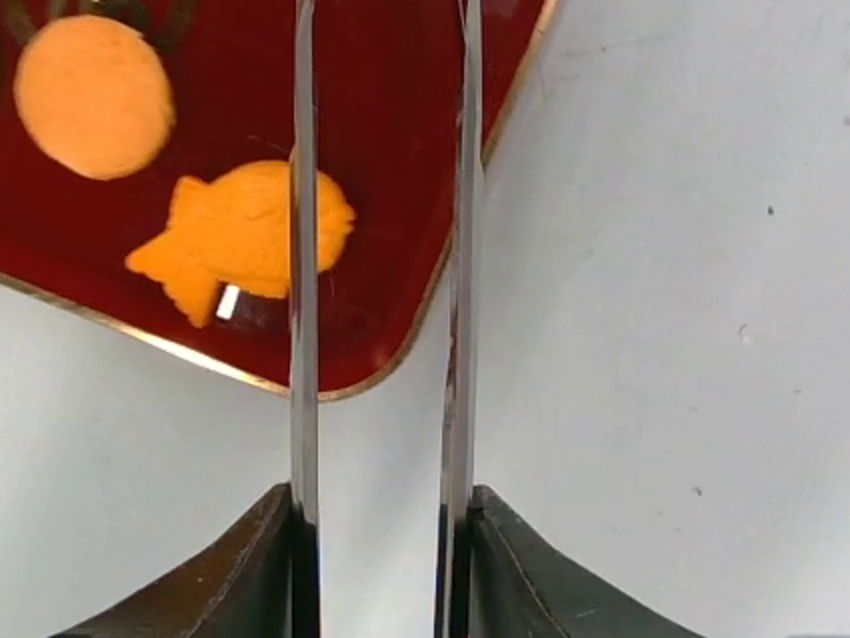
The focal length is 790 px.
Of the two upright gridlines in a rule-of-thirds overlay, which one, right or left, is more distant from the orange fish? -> right
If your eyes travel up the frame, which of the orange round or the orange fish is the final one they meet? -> the orange round
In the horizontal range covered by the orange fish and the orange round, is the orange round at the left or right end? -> left
